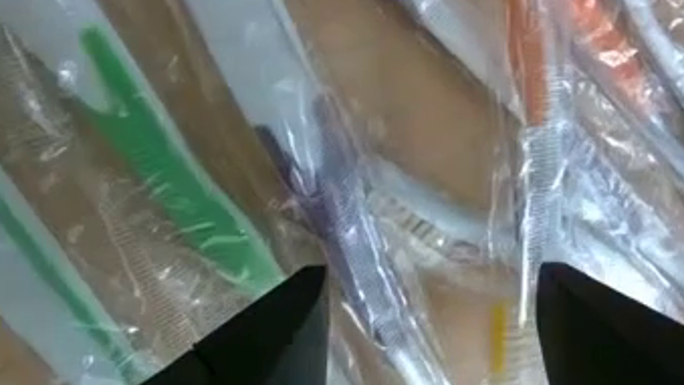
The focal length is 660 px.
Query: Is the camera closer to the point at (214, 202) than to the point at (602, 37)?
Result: Yes.
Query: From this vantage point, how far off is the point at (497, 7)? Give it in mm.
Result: From the lens, the point at (497, 7) is about 142 millimeters away.
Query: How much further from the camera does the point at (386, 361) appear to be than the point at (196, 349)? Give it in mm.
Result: The range offset of the point at (386, 361) beyond the point at (196, 349) is 71 millimeters.
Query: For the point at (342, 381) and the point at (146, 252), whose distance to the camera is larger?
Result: Of the point at (342, 381) and the point at (146, 252), the one farther from the camera is the point at (342, 381).
